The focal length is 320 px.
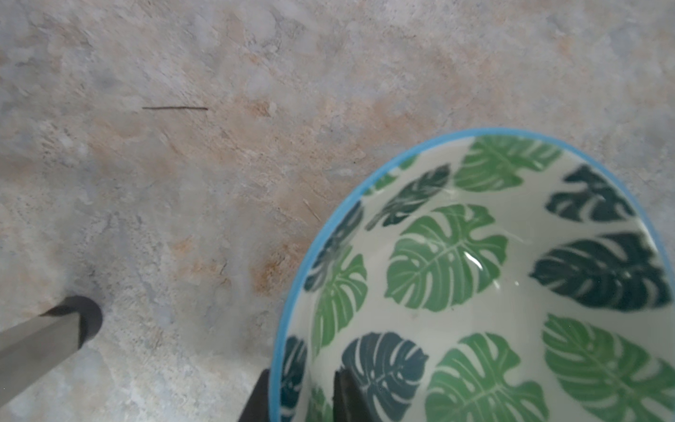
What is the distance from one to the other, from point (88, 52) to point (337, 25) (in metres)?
0.097

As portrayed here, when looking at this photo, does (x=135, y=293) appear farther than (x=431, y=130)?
No

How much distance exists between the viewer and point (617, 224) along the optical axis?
99 mm

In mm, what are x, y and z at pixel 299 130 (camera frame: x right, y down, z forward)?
(-17, -31, 130)

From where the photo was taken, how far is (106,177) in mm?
109

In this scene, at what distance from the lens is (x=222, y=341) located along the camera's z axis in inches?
4.77

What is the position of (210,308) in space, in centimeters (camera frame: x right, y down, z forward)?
(-5.0, 3.5, 12.0)

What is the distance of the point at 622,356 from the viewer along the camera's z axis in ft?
0.336

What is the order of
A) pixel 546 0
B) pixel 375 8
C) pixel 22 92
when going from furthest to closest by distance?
1. pixel 546 0
2. pixel 375 8
3. pixel 22 92

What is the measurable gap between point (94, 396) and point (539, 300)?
160 millimetres

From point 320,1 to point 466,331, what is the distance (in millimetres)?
137

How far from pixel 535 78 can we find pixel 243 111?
0.141m

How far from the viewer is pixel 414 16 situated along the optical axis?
144 millimetres

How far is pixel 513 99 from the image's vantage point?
0.524 ft

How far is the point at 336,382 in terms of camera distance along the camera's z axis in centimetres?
8.6

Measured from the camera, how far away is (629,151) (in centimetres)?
18.0

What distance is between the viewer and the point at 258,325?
0.125 m

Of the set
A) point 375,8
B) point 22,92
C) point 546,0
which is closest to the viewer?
point 22,92

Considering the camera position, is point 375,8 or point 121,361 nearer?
point 121,361

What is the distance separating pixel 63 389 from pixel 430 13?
0.204 meters

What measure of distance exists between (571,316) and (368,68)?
0.367ft

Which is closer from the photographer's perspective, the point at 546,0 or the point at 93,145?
the point at 93,145

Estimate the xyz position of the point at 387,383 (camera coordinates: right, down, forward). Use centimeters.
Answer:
(1.7, 5.8, 11.8)
